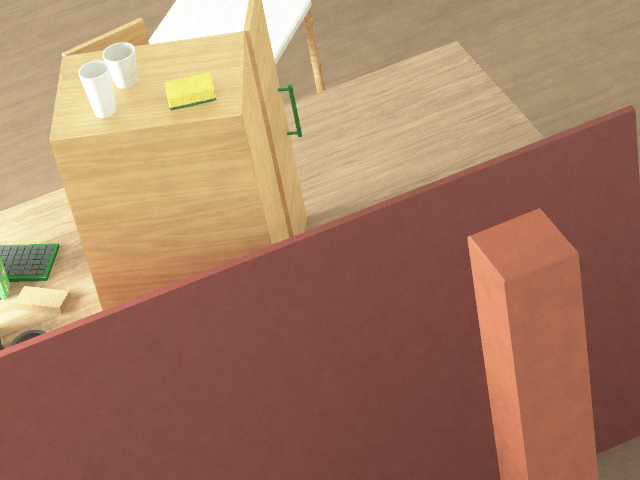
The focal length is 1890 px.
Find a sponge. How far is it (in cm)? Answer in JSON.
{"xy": [190, 91], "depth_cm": 393.1}
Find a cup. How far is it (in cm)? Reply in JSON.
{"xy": [98, 87], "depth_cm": 390.3}
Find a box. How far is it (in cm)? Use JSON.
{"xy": [42, 300], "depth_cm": 460.8}
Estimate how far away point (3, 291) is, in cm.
465.0
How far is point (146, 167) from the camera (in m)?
3.978
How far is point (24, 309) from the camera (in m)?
4.625
